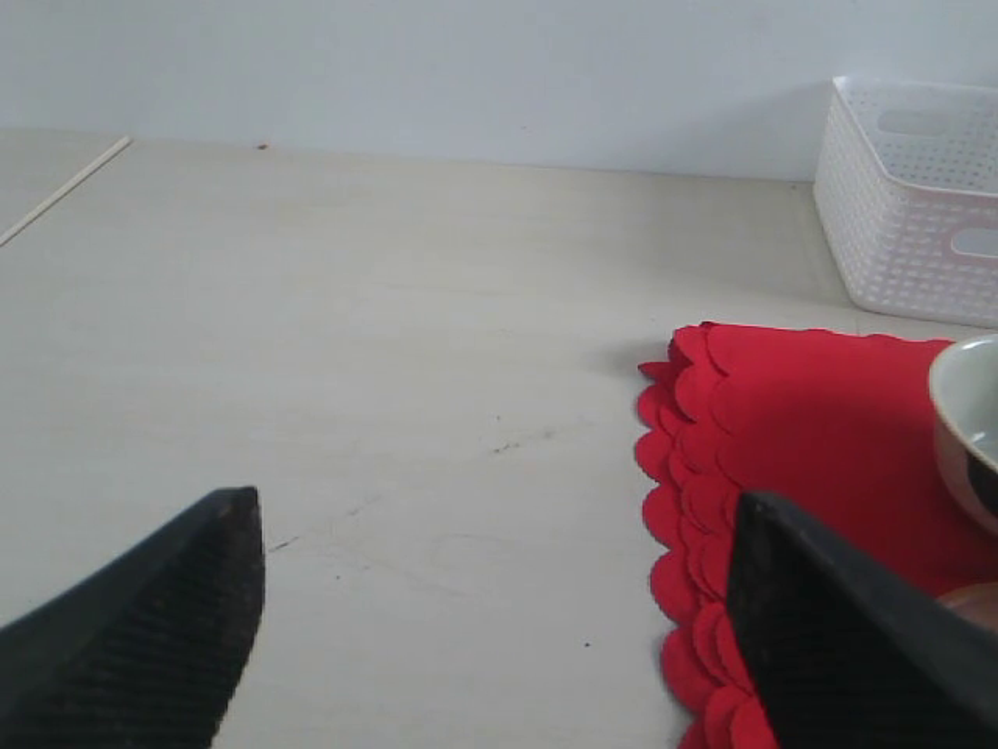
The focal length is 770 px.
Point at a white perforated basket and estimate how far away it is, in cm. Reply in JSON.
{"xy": [906, 186], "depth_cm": 40.0}
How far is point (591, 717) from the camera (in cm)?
24.8
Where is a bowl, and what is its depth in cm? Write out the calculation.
Pixel: (964, 370)
Edges: (963, 340), (963, 509)
Size in the image = 509 - 340 = 169 px
Actual size ≈ 7.2 cm
Distance = focal length × actual size / size in the image = 770 × 7.2 / 169 = 32.8 cm
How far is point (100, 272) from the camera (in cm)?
45.6
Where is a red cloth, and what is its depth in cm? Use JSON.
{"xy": [816, 417], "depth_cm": 35.0}
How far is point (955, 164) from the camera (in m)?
0.570
